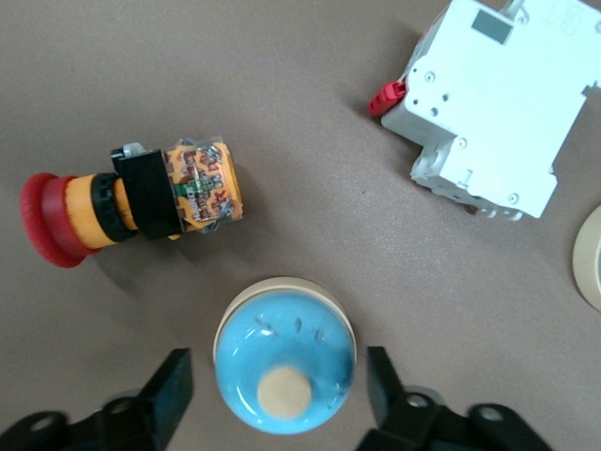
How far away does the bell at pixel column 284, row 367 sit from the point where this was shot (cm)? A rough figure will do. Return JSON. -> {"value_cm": 13}
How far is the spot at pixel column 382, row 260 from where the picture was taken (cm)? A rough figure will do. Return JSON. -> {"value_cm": 17}
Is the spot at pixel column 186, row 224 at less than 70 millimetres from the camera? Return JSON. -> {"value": false}
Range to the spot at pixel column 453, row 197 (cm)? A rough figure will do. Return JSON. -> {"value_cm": 16}
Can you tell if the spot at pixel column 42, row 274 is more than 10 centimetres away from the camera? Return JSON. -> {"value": true}
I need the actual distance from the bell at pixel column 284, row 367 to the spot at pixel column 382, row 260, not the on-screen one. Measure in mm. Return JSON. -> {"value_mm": 68}
